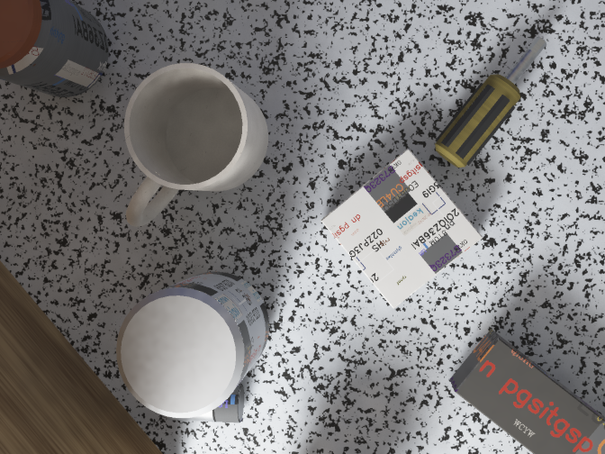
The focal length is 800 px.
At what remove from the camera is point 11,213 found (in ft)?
1.854

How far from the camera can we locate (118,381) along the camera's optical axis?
1.843ft

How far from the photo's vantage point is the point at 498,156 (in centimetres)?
53.2

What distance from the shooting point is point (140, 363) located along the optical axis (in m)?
0.446

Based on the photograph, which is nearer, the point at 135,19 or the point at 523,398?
the point at 523,398

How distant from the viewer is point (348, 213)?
20.36 inches

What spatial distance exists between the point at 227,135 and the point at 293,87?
56 mm

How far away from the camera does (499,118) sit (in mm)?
510

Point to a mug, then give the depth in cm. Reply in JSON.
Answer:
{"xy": [190, 136], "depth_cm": 54.7}

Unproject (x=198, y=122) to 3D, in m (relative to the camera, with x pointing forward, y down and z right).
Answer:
(0.546, -0.072, -0.071)

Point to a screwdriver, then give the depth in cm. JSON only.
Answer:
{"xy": [484, 112], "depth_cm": 50.7}

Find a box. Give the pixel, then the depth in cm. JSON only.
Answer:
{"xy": [401, 228], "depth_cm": 51.4}

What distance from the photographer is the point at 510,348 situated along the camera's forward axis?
1.637 feet

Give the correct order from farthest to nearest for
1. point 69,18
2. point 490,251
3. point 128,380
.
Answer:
point 490,251, point 69,18, point 128,380

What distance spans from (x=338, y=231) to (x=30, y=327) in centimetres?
21.7

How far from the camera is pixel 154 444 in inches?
22.04

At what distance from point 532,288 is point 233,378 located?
21.5cm

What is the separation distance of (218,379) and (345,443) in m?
0.145

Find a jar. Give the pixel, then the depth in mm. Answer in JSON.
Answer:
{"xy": [26, 41], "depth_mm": 436}

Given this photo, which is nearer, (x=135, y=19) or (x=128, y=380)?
(x=128, y=380)

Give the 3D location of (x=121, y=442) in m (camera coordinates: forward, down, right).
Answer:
(0.523, 0.142, -0.119)
